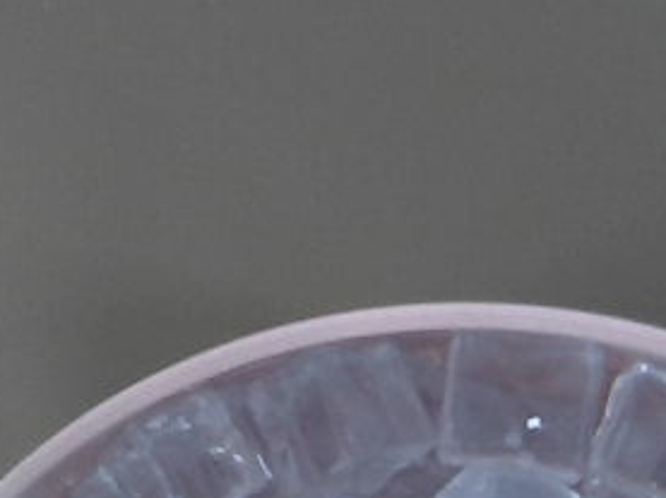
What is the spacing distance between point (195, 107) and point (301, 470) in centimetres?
9.3

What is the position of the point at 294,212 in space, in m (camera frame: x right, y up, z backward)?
(-0.009, 0.008, -0.258)

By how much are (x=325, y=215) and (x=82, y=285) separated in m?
0.059

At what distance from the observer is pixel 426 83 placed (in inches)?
10.06

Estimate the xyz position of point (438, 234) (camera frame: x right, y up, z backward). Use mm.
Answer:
(24, 3, -258)

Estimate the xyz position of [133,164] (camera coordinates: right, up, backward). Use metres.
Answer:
(-0.046, 0.020, -0.257)

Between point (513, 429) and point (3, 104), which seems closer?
point (513, 429)

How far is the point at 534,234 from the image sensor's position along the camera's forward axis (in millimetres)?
258

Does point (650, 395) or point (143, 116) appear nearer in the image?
point (650, 395)

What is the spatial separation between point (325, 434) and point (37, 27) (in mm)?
121

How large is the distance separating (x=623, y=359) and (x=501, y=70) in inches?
3.36

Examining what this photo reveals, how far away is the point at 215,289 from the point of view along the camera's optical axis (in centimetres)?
25.9

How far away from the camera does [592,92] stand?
0.255 meters

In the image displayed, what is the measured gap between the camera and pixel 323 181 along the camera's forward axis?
0.844ft

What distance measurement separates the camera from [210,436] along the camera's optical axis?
19.8cm

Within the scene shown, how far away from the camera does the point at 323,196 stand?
258 mm

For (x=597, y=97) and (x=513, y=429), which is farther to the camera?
(x=597, y=97)

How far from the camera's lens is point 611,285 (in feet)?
0.849

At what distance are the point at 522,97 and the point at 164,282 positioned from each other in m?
0.092

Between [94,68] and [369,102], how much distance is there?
0.210 feet

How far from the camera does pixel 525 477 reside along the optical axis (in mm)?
204
